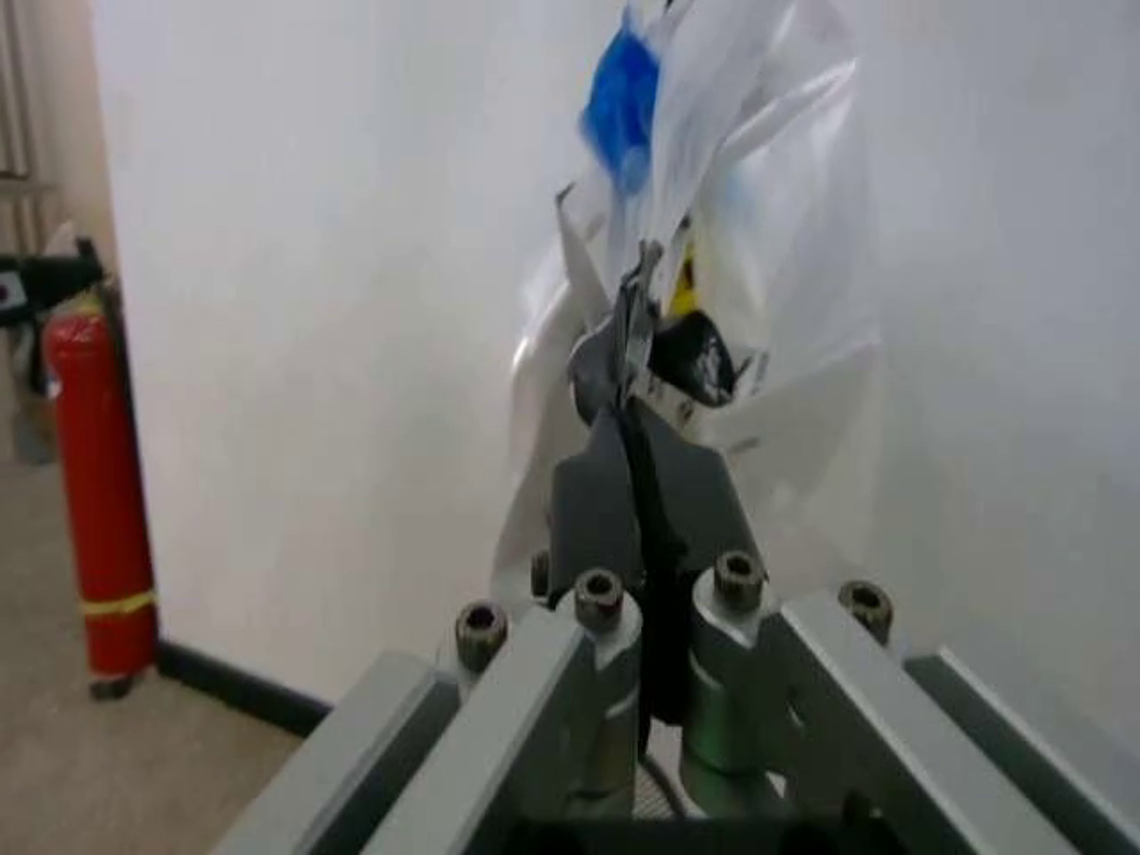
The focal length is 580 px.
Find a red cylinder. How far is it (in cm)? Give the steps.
Location: (89, 383)
Opposite edges: (67, 492), (139, 482)
Apparent size = sqrt((139 - 67)^2 + (492 - 482)^2) = 73 px
Physical size ≈ 10.5 cm
Distance = focal length * physical size / apparent size = 580 * 10.5 / 73 = 83.4 cm
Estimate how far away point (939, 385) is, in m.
0.46
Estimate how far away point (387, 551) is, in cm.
69.6
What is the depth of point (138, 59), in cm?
73.6
